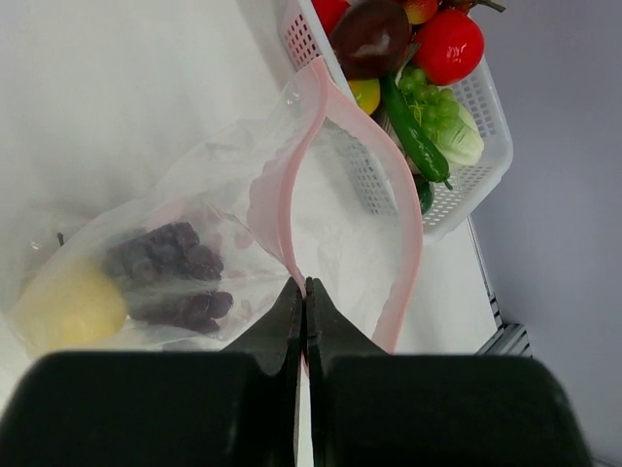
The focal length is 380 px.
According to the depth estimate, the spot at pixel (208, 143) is 41 cm from the camera.
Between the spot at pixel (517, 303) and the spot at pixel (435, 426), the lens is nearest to the spot at pixel (435, 426).
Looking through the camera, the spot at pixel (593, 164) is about 55 cm away.
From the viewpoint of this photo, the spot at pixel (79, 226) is 34 cm away.
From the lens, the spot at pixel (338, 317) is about 10 cm away.
